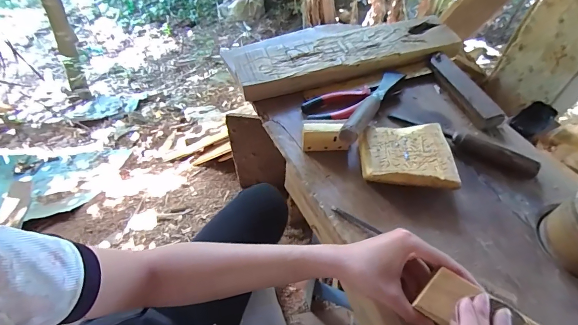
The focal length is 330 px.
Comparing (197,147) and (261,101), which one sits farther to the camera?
(197,147)

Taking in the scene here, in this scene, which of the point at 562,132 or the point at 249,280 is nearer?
the point at 249,280

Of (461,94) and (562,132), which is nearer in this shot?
(461,94)

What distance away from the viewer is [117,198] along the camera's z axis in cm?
155.5

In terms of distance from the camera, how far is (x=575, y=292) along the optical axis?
414mm

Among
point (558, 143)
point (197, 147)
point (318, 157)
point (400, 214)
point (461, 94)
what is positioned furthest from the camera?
point (197, 147)

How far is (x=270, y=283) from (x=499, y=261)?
299 mm

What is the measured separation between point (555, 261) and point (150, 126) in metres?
2.78

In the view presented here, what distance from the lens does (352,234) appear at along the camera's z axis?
0.47 m

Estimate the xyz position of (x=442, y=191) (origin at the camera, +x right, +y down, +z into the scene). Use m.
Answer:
(0.231, 0.043, 0.504)

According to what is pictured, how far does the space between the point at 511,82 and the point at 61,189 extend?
6.528 feet

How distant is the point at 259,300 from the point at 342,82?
827mm

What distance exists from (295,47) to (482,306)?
1.776 feet

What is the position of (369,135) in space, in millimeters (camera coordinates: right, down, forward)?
(125, -42, 521)

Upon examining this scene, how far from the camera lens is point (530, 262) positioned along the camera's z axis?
434 mm

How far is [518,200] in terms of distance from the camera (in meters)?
0.49

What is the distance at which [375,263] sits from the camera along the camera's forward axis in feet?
1.24

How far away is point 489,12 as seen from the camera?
0.92 metres

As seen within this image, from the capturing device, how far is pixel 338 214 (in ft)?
1.59

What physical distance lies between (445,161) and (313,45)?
0.35 meters

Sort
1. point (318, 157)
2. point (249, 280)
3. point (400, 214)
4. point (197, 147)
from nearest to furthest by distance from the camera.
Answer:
1. point (249, 280)
2. point (400, 214)
3. point (318, 157)
4. point (197, 147)

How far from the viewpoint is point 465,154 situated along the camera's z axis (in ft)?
1.75

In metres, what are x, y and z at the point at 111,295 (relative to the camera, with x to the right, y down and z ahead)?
(-0.212, 0.158, 0.400)
